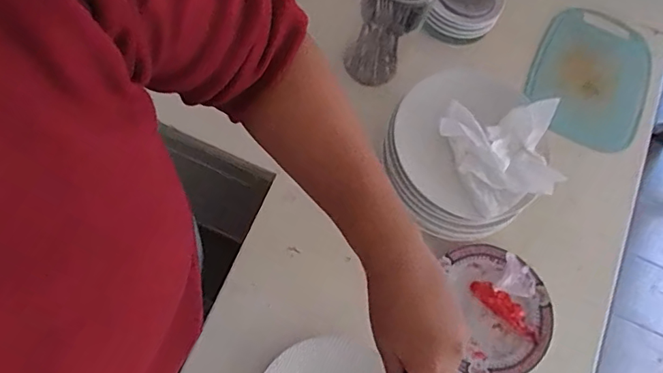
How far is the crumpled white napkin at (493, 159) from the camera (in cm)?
61.2
